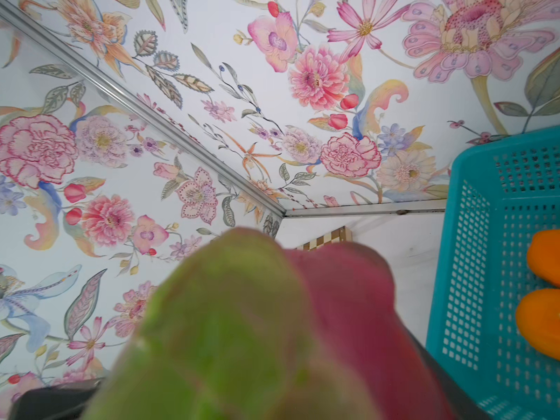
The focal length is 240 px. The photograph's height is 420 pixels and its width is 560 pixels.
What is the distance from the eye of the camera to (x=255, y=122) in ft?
1.850

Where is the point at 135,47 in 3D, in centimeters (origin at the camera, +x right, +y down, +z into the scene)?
(-31.1, -33.2, 50.6)

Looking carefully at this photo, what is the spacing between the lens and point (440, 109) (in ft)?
1.153

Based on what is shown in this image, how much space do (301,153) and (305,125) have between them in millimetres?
100

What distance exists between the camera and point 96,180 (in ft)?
2.125

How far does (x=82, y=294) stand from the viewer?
631 millimetres

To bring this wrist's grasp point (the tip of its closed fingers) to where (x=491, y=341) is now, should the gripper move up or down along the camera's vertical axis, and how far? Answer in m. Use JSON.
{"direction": "down", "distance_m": 0.128}

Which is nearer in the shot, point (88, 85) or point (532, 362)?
point (532, 362)

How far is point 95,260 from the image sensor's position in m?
0.645

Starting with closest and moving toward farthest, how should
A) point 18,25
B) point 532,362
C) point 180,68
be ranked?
point 532,362
point 180,68
point 18,25

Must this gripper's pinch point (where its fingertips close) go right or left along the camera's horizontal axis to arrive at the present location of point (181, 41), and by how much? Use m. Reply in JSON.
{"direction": "left", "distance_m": 0.193}

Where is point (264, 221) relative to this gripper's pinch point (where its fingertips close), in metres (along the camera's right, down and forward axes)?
(-0.062, -0.008, 0.849)

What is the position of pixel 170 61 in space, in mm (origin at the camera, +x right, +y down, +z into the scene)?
(-235, -301, 503)

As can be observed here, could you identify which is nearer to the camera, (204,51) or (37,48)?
(204,51)

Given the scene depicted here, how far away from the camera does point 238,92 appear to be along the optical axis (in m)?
0.501

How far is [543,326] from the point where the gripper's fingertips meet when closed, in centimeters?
35.7

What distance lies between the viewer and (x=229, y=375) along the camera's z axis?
78 millimetres

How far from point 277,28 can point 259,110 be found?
0.615 feet

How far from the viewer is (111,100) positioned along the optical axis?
2.194ft

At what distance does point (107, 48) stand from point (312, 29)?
512mm

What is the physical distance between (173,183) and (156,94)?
0.811 feet

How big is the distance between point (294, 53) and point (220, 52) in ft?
0.495

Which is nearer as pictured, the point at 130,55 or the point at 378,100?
the point at 378,100

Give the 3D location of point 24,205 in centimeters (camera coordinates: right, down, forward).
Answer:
(-59.7, -1.0, 57.2)

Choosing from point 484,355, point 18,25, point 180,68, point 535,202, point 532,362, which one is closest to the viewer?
point 532,362

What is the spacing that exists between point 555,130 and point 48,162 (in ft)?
3.237

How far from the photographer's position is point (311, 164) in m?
0.619
